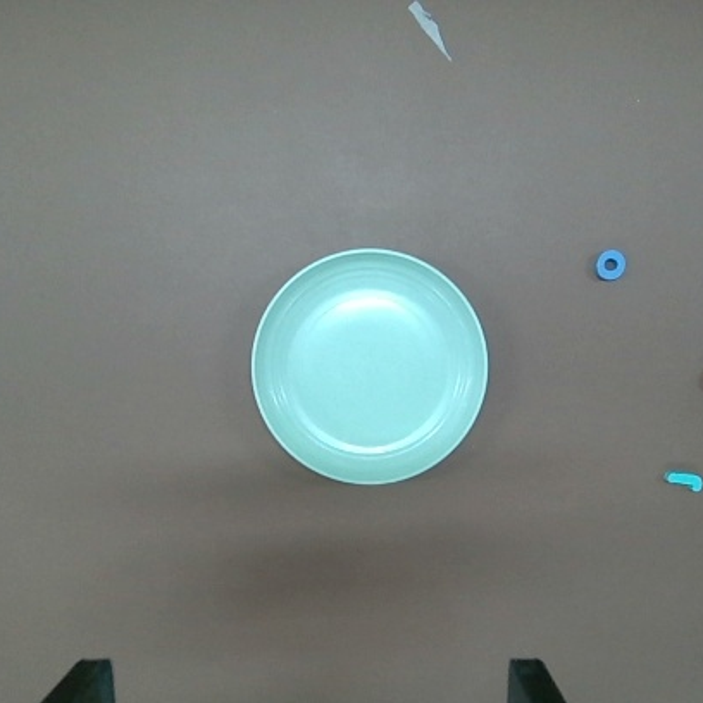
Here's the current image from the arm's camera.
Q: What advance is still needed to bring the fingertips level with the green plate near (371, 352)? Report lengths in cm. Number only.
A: 42.3
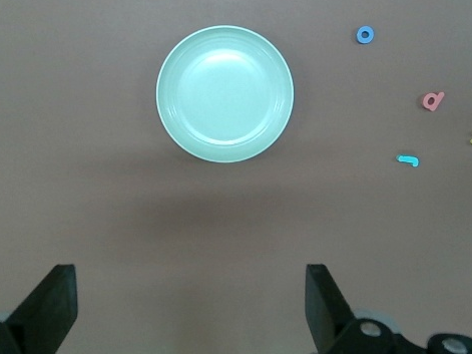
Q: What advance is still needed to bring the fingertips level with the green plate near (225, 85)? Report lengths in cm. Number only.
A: 42.3
